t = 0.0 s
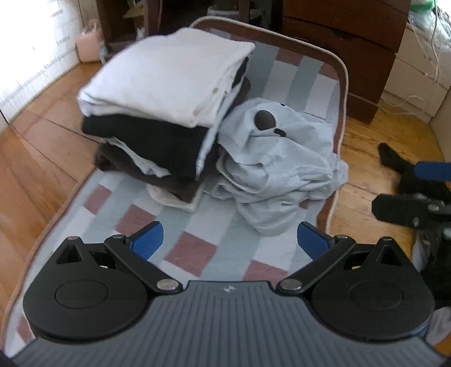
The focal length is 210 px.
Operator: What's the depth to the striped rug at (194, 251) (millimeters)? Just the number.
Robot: 341
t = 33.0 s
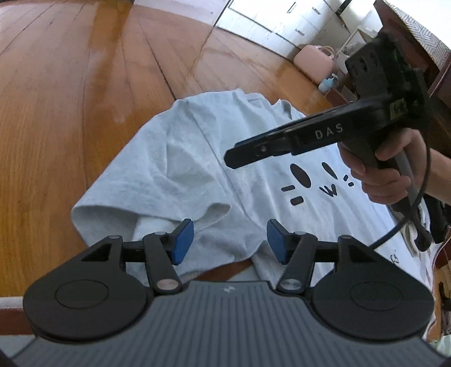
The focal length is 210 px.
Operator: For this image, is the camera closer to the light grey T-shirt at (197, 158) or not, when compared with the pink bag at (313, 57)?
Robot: Yes
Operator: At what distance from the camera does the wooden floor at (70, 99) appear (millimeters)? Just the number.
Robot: 200
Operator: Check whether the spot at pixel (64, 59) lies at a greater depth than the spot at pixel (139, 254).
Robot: Yes
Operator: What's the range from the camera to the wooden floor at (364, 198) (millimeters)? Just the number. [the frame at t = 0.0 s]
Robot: 404
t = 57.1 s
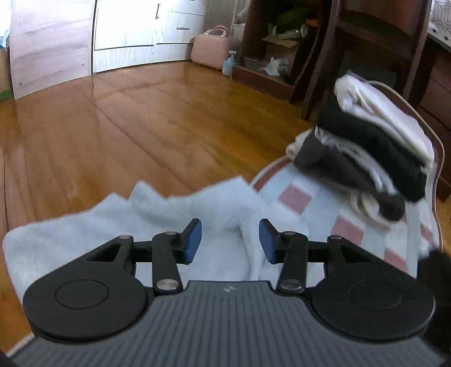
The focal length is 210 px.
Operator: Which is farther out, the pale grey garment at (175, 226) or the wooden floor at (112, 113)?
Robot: wooden floor
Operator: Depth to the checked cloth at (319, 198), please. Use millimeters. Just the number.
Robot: 401
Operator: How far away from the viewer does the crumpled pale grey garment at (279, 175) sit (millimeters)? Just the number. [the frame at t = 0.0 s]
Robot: 311
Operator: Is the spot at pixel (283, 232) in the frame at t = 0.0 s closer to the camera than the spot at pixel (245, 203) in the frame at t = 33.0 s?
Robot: No
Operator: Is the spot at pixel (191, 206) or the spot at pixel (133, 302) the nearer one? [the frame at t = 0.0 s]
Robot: spot at pixel (133, 302)
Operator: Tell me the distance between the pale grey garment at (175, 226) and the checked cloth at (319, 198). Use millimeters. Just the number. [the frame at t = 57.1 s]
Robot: 286
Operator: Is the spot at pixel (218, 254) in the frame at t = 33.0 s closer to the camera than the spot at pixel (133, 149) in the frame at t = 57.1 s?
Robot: Yes
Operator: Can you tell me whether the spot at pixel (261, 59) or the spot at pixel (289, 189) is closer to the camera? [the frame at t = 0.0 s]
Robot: spot at pixel (289, 189)
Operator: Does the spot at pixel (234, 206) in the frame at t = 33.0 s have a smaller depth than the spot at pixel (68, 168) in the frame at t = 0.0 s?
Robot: Yes
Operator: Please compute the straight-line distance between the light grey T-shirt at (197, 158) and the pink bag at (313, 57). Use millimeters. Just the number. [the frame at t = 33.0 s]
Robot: 1314
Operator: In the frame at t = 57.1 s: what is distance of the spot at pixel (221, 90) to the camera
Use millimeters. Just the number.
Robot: 826
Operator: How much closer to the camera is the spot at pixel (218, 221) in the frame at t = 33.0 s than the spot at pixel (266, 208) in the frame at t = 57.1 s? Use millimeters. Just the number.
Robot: 164
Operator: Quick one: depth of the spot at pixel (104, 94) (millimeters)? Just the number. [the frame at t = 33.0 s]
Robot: 235
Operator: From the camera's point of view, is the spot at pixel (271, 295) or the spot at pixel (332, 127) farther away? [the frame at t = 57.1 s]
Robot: spot at pixel (332, 127)
